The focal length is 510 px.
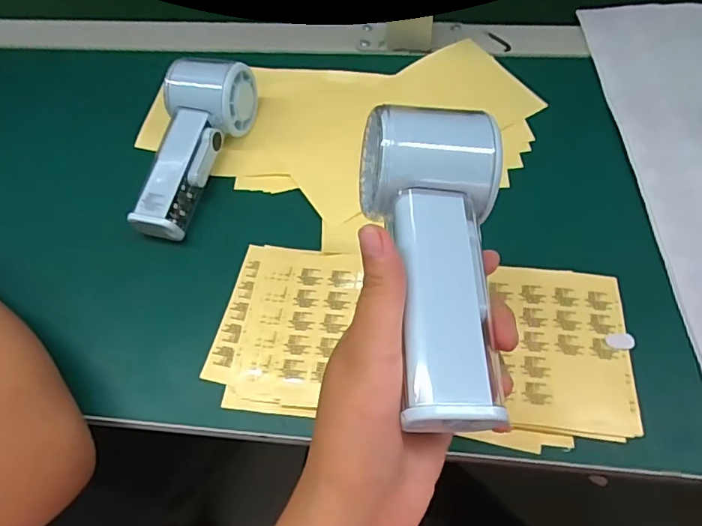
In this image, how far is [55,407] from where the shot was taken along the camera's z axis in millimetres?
303

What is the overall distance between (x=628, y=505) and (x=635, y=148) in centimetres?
80.7

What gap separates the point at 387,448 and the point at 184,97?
1.079ft

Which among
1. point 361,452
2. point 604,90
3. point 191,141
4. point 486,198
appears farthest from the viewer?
point 604,90

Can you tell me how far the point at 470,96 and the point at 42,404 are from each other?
0.390 metres

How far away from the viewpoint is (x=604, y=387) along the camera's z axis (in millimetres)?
317

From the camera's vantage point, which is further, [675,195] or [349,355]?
[675,195]

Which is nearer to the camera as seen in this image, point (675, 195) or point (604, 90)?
point (675, 195)

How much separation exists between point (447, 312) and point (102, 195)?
0.358 meters

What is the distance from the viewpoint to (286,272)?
37.2 cm

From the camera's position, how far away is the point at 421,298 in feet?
0.693

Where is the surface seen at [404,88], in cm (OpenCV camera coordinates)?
(4.7, -15.2, 44.9)

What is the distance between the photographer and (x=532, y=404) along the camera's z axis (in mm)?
313

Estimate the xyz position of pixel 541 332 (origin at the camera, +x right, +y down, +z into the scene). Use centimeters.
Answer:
(12.4, 4.5, 33.3)

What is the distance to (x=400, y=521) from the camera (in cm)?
20.4

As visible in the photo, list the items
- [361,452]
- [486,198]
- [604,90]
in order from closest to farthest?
[361,452]
[486,198]
[604,90]

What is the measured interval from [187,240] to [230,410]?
0.455ft

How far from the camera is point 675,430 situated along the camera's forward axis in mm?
307

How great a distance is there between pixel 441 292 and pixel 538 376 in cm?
14.6

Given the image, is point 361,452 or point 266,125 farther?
point 266,125

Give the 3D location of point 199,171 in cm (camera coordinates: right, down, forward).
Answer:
(-11.7, -7.1, 39.6)

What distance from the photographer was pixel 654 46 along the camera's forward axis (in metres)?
0.458

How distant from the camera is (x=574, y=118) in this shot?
1.400 ft
